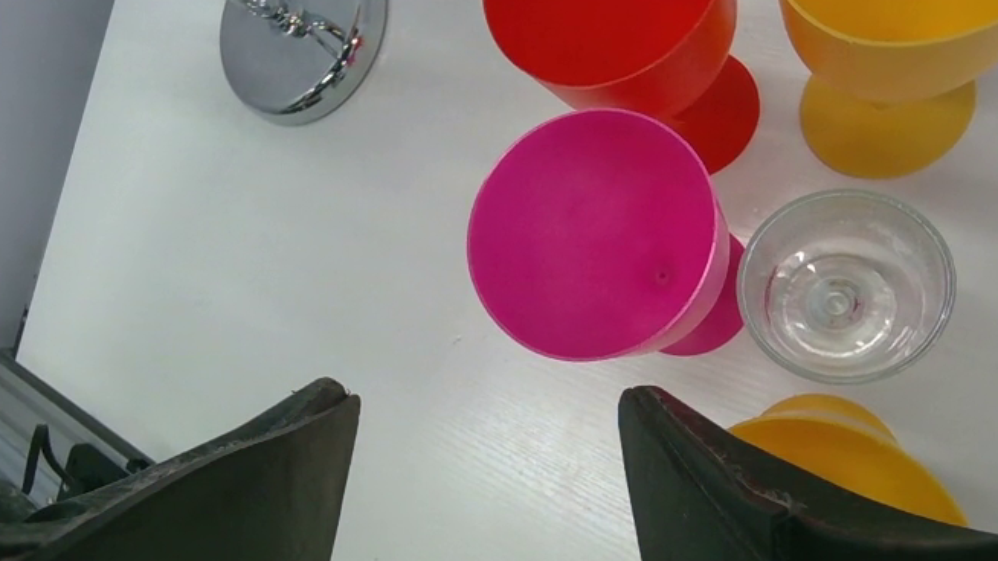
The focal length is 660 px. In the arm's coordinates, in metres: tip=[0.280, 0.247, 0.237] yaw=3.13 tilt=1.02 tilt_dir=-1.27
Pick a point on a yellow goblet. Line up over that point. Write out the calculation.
Yellow goblet: at (904, 20)
Going straight down, the gripper lands at: (686, 379)
Gap right in the image: about 0.098 m
Gap up in the image: about 0.134 m
Image right, in the arm's axes = (cos(yaw), sin(yaw)) = (cos(3.13), sin(3.13)) = (-1.000, 0.012)
Image up, in the arm's axes = (-sin(yaw), cos(yaw)) = (-0.012, -1.000)
Move = gap right * image right + gap up * image up = 0.098 * (-1.000, 0.012) + 0.134 * (-0.012, -1.000) = (-0.100, -0.133) m
Target = tip + move = (0.280, 0.247) + (-0.100, -0.133) = (0.180, 0.114) m
Length of the move = sqrt((-0.100)^2 + (-0.133)^2) = 0.166 m
Lined up before the move (within 0.02 m)? 0.166 >= 0.02, so no
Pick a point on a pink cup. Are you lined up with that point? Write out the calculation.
Pink cup: at (603, 249)
Going straight down, the gripper lands at: (686, 379)
Gap right in the image: about -0.016 m
Gap up in the image: about 0.057 m
Image right, in the arm's axes = (cos(yaw), sin(yaw)) = (cos(3.13), sin(3.13)) = (-1.000, 0.012)
Image up, in the arm's axes = (-sin(yaw), cos(yaw)) = (-0.012, -1.000)
Move = gap right * image right + gap up * image up = -0.016 * (-1.000, 0.012) + 0.057 * (-0.012, -1.000) = (0.015, -0.057) m
Target = tip + move = (0.280, 0.247) + (0.015, -0.057) = (0.295, 0.190) m
Length of the move = sqrt(0.015^2 + (-0.057)^2) = 0.059 m
Lined up (within 0.02 m)? 0.059 >= 0.02, so no
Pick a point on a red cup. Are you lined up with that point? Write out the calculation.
Red cup: at (612, 25)
Going straight down, the gripper lands at: (686, 379)
Gap right in the image: about 0.006 m (measured parallel to the ground, though from here the point appears left of the landing spot)
Gap up in the image: about 0.125 m
Image right, in the arm's axes = (cos(yaw), sin(yaw)) = (cos(3.13), sin(3.13)) = (-1.000, 0.012)
Image up, in the arm's axes = (-sin(yaw), cos(yaw)) = (-0.012, -1.000)
Move = gap right * image right + gap up * image up = 0.006 * (-1.000, 0.012) + 0.125 * (-0.012, -1.000) = (-0.007, -0.125) m
Target = tip + move = (0.280, 0.247) + (-0.007, -0.125) = (0.273, 0.122) m
Length of the move = sqrt((-0.007)^2 + (-0.125)^2) = 0.125 m
Lined up (within 0.02 m)? 0.125 >= 0.02, so no
